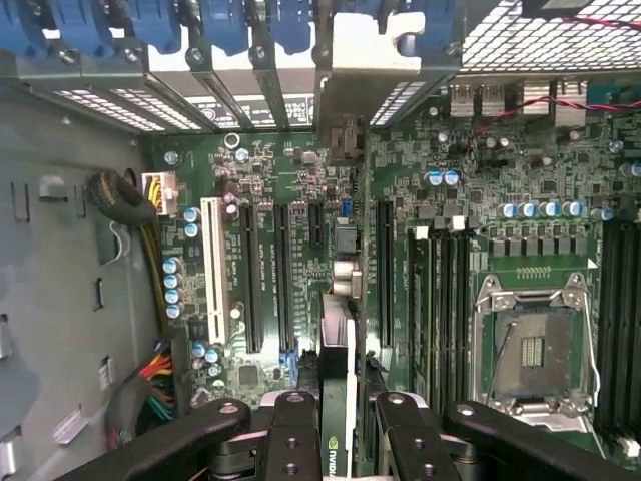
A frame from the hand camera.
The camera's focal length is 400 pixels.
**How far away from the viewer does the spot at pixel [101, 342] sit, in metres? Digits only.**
0.185

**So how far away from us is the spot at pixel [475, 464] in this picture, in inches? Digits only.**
3.7

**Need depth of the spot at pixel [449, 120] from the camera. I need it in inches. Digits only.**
9.2

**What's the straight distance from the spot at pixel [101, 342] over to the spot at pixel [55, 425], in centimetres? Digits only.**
4.2

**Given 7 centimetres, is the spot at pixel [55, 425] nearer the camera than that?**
No.

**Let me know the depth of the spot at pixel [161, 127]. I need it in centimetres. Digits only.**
21.3

